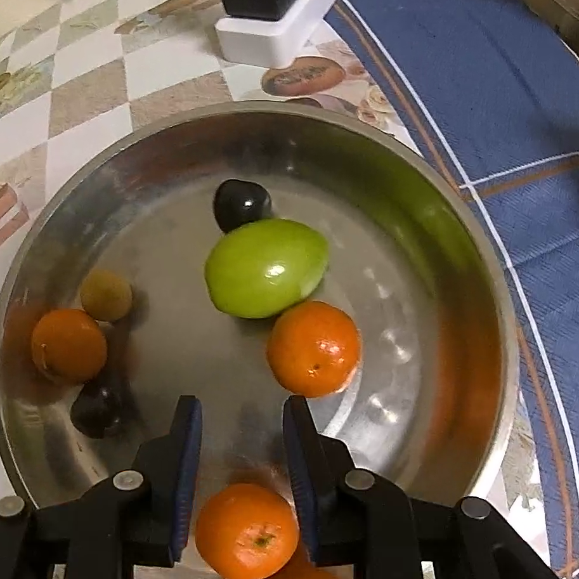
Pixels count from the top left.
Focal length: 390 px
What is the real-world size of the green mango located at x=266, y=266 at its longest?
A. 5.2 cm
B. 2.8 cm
A.
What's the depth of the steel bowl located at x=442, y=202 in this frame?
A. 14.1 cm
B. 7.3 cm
A.
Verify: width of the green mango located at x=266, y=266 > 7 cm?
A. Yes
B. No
B.
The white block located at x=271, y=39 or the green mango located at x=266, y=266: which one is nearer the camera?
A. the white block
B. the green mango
B.
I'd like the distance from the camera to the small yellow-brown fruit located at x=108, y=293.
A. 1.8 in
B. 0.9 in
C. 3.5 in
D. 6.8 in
D.
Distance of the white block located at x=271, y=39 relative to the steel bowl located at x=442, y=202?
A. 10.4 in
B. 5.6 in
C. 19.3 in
B.
